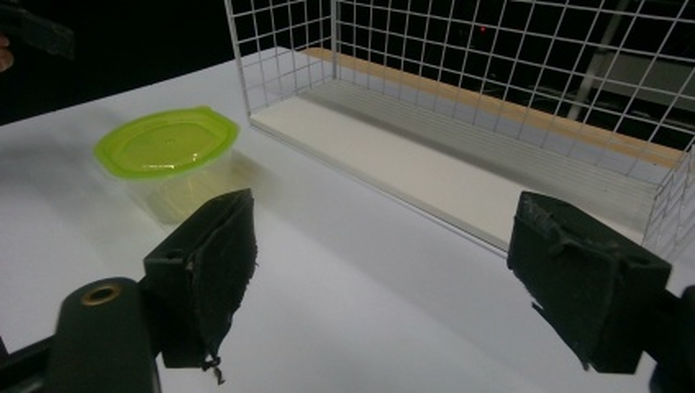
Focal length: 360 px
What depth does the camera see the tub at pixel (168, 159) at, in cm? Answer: 26.8 centimetres
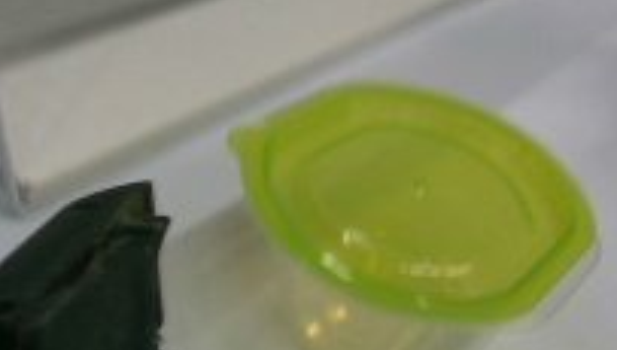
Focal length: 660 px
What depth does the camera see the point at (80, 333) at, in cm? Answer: 7.4 centimetres
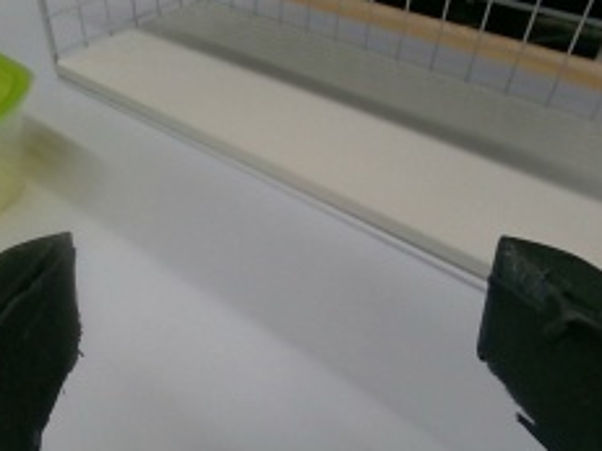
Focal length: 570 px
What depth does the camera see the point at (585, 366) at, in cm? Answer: 7.6 centimetres
